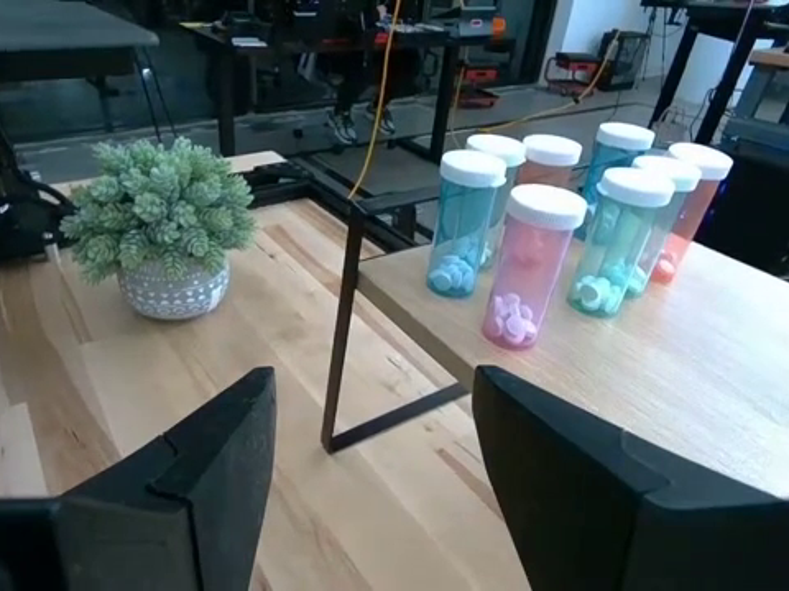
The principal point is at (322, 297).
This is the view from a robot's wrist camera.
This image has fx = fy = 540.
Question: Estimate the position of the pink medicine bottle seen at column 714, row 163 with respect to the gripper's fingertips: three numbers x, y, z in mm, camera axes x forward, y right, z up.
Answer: (128, 160, 78)

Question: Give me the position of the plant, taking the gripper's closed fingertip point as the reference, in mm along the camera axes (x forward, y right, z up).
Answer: (277, -134, 80)

